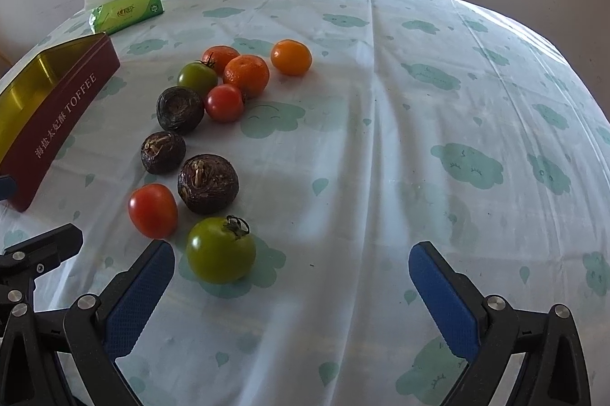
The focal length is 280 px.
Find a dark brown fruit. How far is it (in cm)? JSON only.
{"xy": [207, 184], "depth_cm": 16.3}
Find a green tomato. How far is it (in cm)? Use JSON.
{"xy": [220, 245], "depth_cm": 12.7}
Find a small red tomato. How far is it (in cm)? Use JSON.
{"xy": [225, 103], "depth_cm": 21.0}
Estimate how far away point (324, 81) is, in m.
0.258
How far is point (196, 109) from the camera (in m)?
0.209
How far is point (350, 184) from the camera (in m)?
0.187
